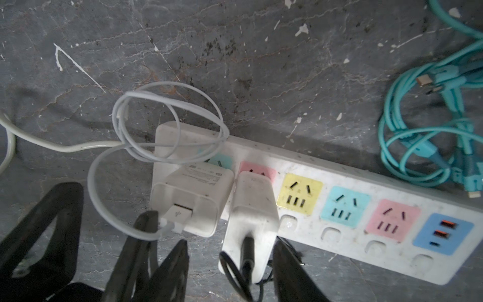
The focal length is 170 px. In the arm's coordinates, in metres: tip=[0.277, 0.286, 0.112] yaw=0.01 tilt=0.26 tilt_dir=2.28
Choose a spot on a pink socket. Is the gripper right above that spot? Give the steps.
Pink socket: at (257, 168)
Where the gripper would land: (233, 227)
Offset right in the image: about 0.014 m
Offset up in the image: about 0.017 m
Image right, in the arm's axes = (cos(yaw), sin(yaw)) = (cos(0.01), sin(0.01)) = (1.000, 0.010)
Image up, in the arm's axes = (-sin(yaw), cos(yaw)) = (-0.010, 1.000)
Move = offset right * image right + offset up * image up = 0.014 * (1.000, 0.010) + 0.017 * (-0.010, 1.000) = (0.014, 0.017) m
New position = tip + move = (0.277, 0.286) + (0.014, 0.017) = (0.291, 0.303) m
Length of the move = sqrt(0.014^2 + 0.017^2) = 0.022 m
Lined up (within 0.02 m)? 0.022 >= 0.02, so no
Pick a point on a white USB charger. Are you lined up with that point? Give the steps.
White USB charger: at (193, 199)
Where the gripper would land: (233, 227)
Offset right in the image: about -0.025 m
Offset up in the image: about 0.018 m
Image right, in the arm's axes = (cos(yaw), sin(yaw)) = (cos(0.01), sin(0.01)) = (1.000, 0.010)
Image up, in the arm's axes = (-sin(yaw), cos(yaw)) = (-0.010, 1.000)
Move = offset right * image right + offset up * image up = -0.025 * (1.000, 0.010) + 0.018 * (-0.010, 1.000) = (-0.025, 0.018) m
New position = tip + move = (0.277, 0.286) + (-0.025, 0.018) = (0.252, 0.304) m
Length of the move = sqrt((-0.025)^2 + 0.018^2) = 0.031 m
Lined up (within 0.02 m)? 0.031 >= 0.02, so no
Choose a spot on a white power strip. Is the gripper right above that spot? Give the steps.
White power strip: at (339, 172)
Where the gripper would land: (233, 227)
Offset right in the image: about 0.086 m
Offset up in the image: about 0.017 m
Image right, in the arm's axes = (cos(yaw), sin(yaw)) = (cos(0.01), sin(0.01)) = (1.000, 0.010)
Image up, in the arm's axes = (-sin(yaw), cos(yaw)) = (-0.010, 1.000)
Move = offset right * image right + offset up * image up = 0.086 * (1.000, 0.010) + 0.017 * (-0.010, 1.000) = (0.086, 0.018) m
New position = tip + move = (0.277, 0.286) + (0.086, 0.018) = (0.363, 0.304) m
Length of the move = sqrt(0.086^2 + 0.018^2) = 0.088 m
Lined up (within 0.02 m)? 0.088 >= 0.02, so no
